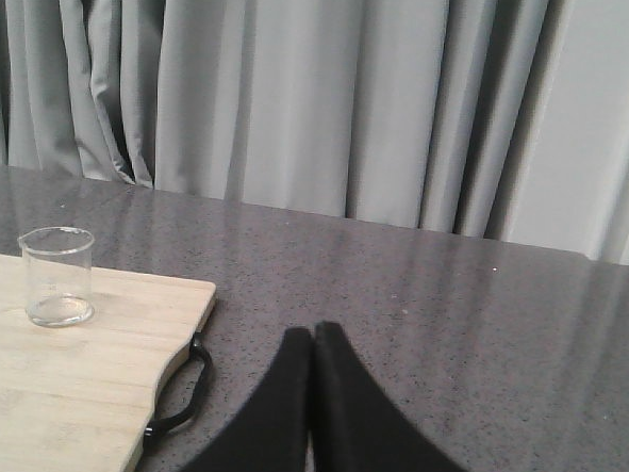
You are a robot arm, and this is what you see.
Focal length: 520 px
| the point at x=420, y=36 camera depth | 69.3 centimeters |
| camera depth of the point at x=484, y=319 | 53.1 centimeters |
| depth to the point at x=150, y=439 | 30.6 centimeters |
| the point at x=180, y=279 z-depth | 48.3 centimeters |
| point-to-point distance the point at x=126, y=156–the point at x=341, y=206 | 33.1 centimeters |
